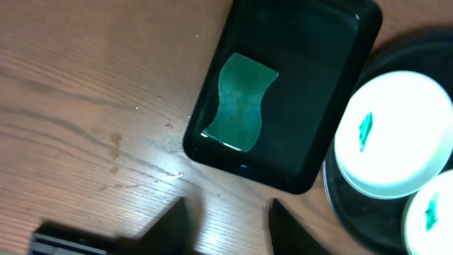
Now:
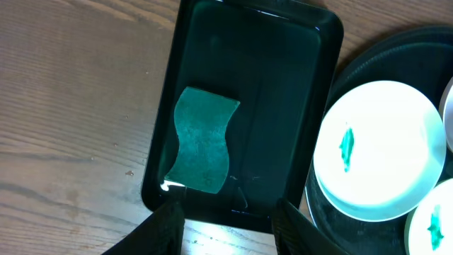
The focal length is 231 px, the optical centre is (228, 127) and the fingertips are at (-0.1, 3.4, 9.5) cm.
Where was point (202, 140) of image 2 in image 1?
[241, 102]
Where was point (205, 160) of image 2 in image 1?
[242, 121]
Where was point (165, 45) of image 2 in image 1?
[217, 13]
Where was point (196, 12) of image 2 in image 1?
out of view
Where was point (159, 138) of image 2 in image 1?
[203, 96]
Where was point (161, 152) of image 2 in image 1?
[200, 109]
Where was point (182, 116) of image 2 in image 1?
[227, 78]
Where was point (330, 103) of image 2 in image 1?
[359, 85]
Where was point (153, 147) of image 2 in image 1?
[198, 103]
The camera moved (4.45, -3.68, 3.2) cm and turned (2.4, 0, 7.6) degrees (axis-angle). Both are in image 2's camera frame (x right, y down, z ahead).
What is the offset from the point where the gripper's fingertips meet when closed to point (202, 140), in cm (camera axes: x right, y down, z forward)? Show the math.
Match in image 1: (241, 102)
Lens distortion: small
Without the rotation = (241, 102) rotated by (-2.4, 0, -7.6) degrees = (238, 110)
Disparity in x = 238 − 202 = 36 px
Pixels from centre = 238 − 228 = 10 px
Depth = (focal length × move right − pixels from centre × move ahead) ÷ disparity = (231 × 4.45 − 10 × 3.2) ÷ 36 = (1027.95 − 32) ÷ 36 = 995.95 ÷ 36 = 27.7 cm
Right of the camera = (x − centre x) × depth ÷ focal length = (202 − 228) × 27.7 ÷ 231 = -3.1 cm
Down from the camera = (y − centre y) × depth ÷ focal length = (140 − 127) × 27.7 ÷ 231 = 1.6 cm
From the fingertips = (right, down, depth) − fingertips = (-3.1, 1.6, 27.7) − (-0.1, 3.4, 9.5) = (-3.0, -1.8, 18.2) cm
Between the fingers? no
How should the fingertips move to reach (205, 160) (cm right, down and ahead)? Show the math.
Match in image 1: (242, 121)
Lens distortion: small
Without the rotation = (242, 121) rotated by (-2.4, 0, -7.6) degrees = (242, 129)
Disparity in x = 242 − 205 = 37 px
Pixels from centre = 242 − 228 = 14 px
Depth = (focal length × move right − pixels from centre × move ahead) ÷ disparity = (231 × 4.45 − 14 × 3.2) ÷ 37 = (1027.95 − 44.8) ÷ 37 = 983.15 ÷ 37 = 26.6 cm
Right of the camera = (x − centre x) × depth ÷ focal length = (205 − 228) × 26.6 ÷ 231 = -2.6 cm
Down from the camera = (y − centre y) × depth ÷ focal length = (160 − 127) × 26.6 ÷ 231 = 3.8 cm
From the fingertips = (right, down, depth) − fingertips = (-2.6, 3.8, 26.6) − (-0.1, 3.4, 9.5) = (-2.5, 0.4, 17.1) cm
Between the fingers? no
